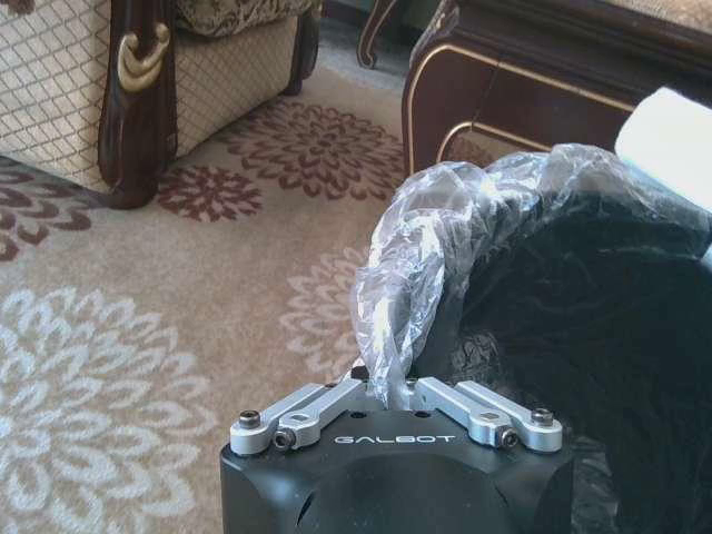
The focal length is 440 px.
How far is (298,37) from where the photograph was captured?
1.290 meters

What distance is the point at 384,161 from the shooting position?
1.247 m

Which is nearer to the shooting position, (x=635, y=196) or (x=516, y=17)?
(x=635, y=196)

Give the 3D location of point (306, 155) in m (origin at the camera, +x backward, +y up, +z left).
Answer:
(-1.166, 0.312, 0.136)

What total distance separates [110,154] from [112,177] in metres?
0.043

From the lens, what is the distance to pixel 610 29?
0.553 meters

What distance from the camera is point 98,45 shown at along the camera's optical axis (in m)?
0.625

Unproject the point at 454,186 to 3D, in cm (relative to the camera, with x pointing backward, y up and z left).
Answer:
(-21.1, 4.2, -4.6)

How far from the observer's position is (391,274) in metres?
0.186

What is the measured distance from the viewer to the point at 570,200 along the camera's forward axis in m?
0.223

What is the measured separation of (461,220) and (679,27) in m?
0.558

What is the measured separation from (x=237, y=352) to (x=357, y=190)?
0.576 meters

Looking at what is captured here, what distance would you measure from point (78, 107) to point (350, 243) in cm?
51.7

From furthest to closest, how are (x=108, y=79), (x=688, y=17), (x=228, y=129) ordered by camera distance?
(x=228, y=129)
(x=108, y=79)
(x=688, y=17)

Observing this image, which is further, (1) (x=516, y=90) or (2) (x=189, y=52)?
(2) (x=189, y=52)

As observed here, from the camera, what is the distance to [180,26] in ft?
2.523

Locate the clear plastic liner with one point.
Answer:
(444, 240)

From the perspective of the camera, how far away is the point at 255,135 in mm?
1176
